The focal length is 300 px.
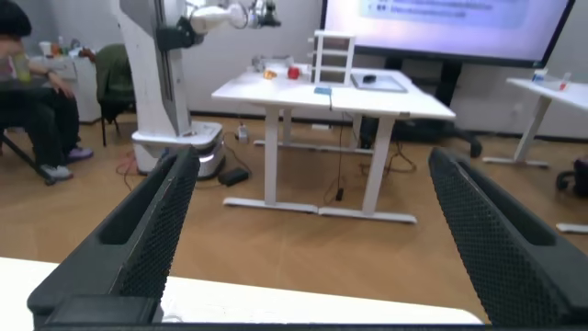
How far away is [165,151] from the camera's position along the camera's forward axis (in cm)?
200.4

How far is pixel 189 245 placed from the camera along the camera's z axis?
1552 mm

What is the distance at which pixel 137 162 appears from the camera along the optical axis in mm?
2115

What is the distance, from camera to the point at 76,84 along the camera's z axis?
275.1 cm

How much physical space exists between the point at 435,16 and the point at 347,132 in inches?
50.12

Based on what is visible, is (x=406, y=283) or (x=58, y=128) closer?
(x=406, y=283)

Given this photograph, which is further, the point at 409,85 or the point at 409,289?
the point at 409,85

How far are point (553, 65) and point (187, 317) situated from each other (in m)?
3.637

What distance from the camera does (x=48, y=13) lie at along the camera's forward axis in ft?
9.467

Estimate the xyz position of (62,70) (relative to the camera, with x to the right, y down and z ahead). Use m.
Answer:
(-2.050, -0.876, 2.634)

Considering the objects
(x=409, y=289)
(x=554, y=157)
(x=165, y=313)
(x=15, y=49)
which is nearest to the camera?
(x=165, y=313)

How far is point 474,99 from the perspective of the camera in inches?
119.15

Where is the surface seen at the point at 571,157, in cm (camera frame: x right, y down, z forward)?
(266.8, -10.3, 280.7)

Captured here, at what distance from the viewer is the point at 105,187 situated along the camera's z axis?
1.992 meters

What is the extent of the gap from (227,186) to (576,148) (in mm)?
3490

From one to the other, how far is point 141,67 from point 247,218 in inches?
45.32

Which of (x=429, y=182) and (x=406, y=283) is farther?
(x=429, y=182)

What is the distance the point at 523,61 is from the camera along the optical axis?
2481 mm

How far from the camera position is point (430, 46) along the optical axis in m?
2.516

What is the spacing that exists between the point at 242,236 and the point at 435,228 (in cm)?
113.6

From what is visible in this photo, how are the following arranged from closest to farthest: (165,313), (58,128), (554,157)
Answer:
1. (165,313)
2. (58,128)
3. (554,157)

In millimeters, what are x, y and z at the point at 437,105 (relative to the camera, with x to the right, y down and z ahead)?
(763, -330, 1549)

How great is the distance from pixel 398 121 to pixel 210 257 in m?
2.223
